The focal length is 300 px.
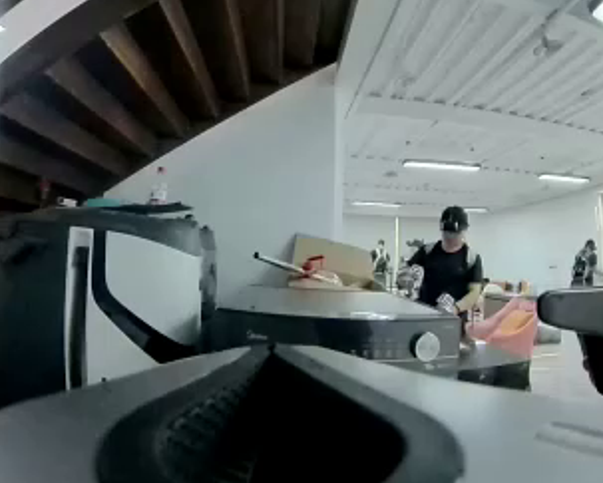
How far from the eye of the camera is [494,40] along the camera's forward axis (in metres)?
1.910

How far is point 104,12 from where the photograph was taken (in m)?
0.800

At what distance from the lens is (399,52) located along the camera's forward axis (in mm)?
2198

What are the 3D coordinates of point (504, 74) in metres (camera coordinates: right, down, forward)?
(1.994, -1.536, 2.360)

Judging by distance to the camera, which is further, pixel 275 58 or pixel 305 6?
pixel 275 58

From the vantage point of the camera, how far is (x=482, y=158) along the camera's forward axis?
4.432 m

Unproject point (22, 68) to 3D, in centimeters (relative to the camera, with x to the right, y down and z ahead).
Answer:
(-108.4, -65.4, 76.5)

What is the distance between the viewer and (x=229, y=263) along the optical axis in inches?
82.05

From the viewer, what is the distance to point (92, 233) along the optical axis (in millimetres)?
737

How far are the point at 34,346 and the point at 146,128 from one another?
62.80 inches

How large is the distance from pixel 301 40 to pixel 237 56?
1.784ft

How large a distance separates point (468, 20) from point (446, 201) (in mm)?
4354

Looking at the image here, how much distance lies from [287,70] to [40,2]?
171.6 centimetres

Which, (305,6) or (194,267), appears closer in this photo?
(194,267)

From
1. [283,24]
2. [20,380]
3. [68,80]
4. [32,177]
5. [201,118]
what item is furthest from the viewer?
[201,118]

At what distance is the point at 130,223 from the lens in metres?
0.804

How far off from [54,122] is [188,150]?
3.244 feet

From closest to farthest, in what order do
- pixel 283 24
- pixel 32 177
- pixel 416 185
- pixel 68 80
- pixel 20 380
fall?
1. pixel 20 380
2. pixel 68 80
3. pixel 32 177
4. pixel 283 24
5. pixel 416 185

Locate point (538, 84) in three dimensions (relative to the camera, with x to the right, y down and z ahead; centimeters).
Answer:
(248.3, -152.5, 244.1)

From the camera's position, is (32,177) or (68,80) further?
(32,177)

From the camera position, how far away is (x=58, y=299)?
0.697m

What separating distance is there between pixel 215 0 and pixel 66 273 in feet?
4.236

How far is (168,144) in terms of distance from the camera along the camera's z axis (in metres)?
2.011
